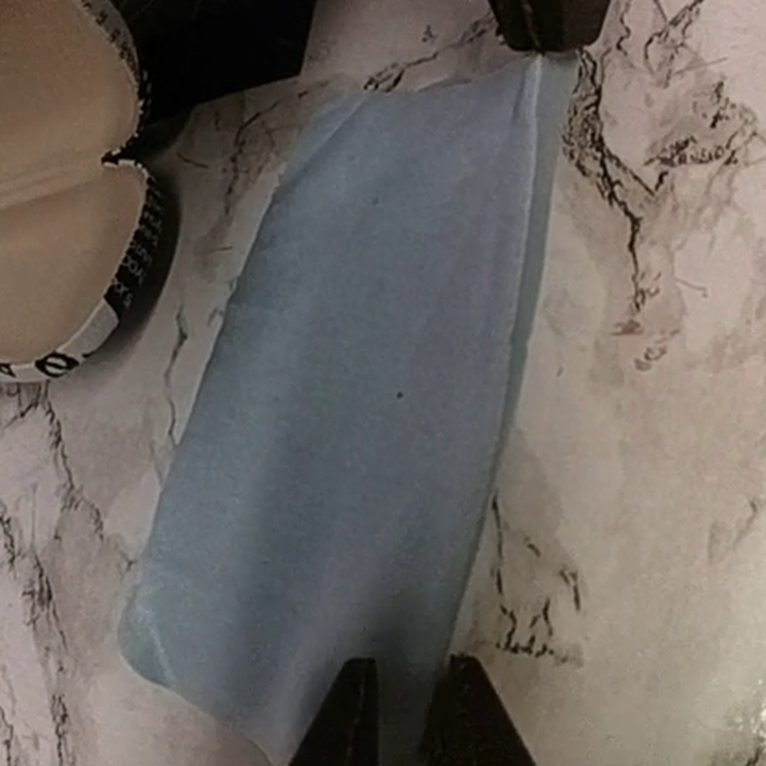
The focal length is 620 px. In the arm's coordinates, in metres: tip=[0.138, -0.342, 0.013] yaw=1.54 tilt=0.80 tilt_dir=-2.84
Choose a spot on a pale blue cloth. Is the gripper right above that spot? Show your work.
Pale blue cloth: pixel (327, 493)
Spot straight below the gripper: (420, 679)
Error right in the image ≈ -0.017 m
Error up in the image ≈ 0.033 m
Image right, in the arm's axes = (cos(yaw), sin(yaw)) = (cos(1.54), sin(1.54)) = (0.031, 1.000)
Image up, in the arm's axes = (-sin(yaw), cos(yaw)) = (-1.000, 0.031)
Move = error right × image right + error up × image up = -0.017 × (0.031, 1.000) + 0.033 × (-1.000, 0.031) = (-0.034, -0.016) m
Goal = tip + move = (0.138, -0.342) + (-0.034, -0.016) = (0.104, -0.358) m
Length of the move = √((-0.034)² + (-0.016)²) = 0.038 m
Lined up (within 0.02 m)? 0.038 ≥ 0.02, so no
